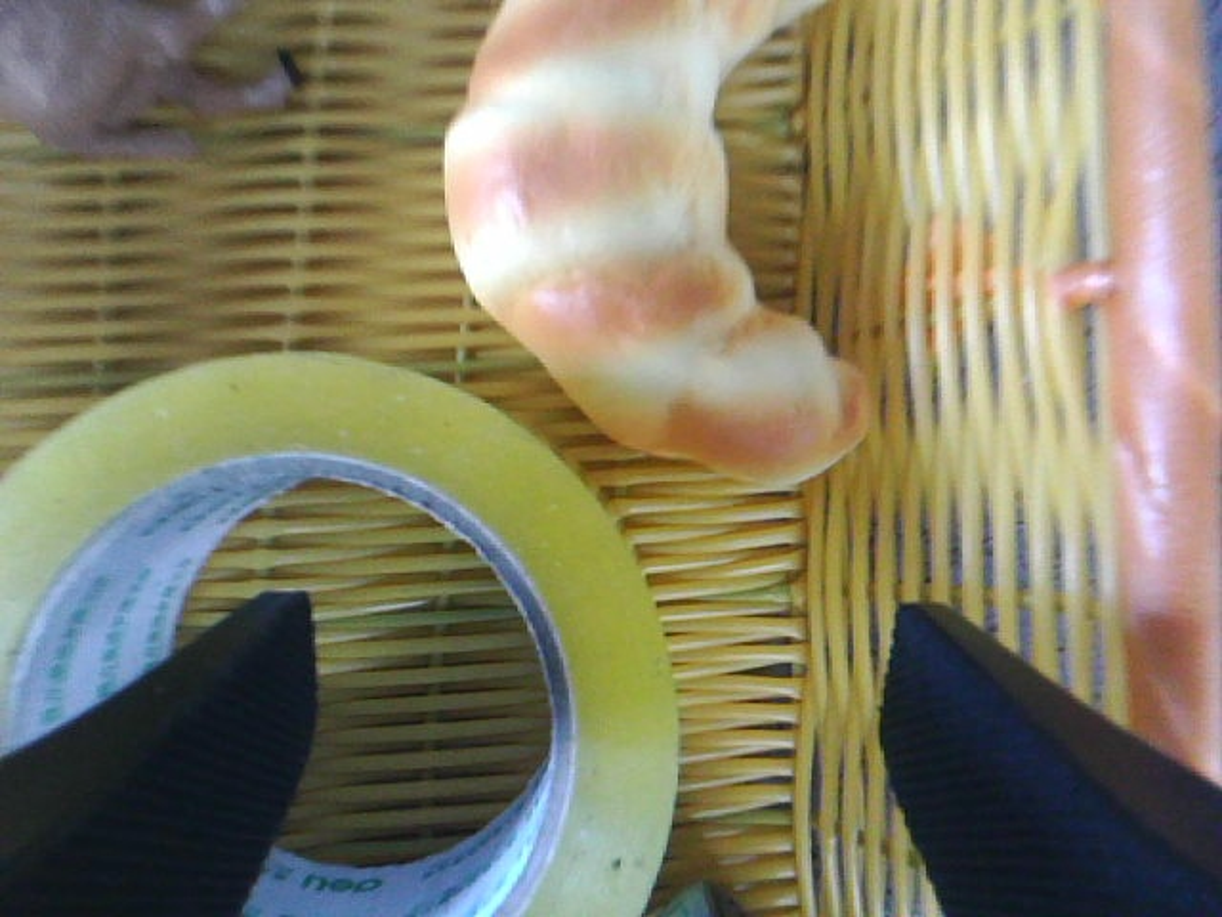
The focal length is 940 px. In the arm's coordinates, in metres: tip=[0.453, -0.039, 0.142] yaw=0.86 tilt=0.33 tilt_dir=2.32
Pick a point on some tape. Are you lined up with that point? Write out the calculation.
Tape: pixel (117, 511)
Going straight down, the gripper lands at: (622, 651)
Gap right in the image: about -0.073 m
Gap up in the image: about 0.023 m
Image right, in the arm's axes = (cos(yaw), sin(yaw)) = (cos(0.86), sin(0.86)) = (0.652, 0.758)
Image up, in the arm's axes = (-sin(yaw), cos(yaw)) = (-0.758, 0.652)
Move = gap right * image right + gap up * image up = -0.073 * (0.652, 0.758) + 0.023 * (-0.758, 0.652) = (-0.065, -0.040) m
Target = tip + move = (0.453, -0.039) + (-0.065, -0.040) = (0.388, -0.079) m
Distance to move = sqrt((-0.065)^2 + (-0.040)^2) = 0.076 m
Lined up (within 0.02 m)? 0.076 >= 0.02, so no
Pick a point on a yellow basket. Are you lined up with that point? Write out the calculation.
Yellow basket: pixel (919, 142)
Going straight down, the gripper lands at: (622, 651)
Gap right in the image: about 0.056 m
Gap up in the image: about 0.082 m
Image right, in the arm's axes = (cos(yaw), sin(yaw)) = (cos(0.86), sin(0.86)) = (0.652, 0.758)
Image up, in the arm's axes = (-sin(yaw), cos(yaw)) = (-0.758, 0.652)
Move = gap right * image right + gap up * image up = 0.056 * (0.652, 0.758) + 0.082 * (-0.758, 0.652) = (-0.026, 0.096) m
Target = tip + move = (0.453, -0.039) + (-0.026, 0.096) = (0.427, 0.057) m
Distance to move = sqrt((-0.026)^2 + 0.096^2) = 0.099 m
Lined up (within 0.02 m)? 0.099 >= 0.02, so no
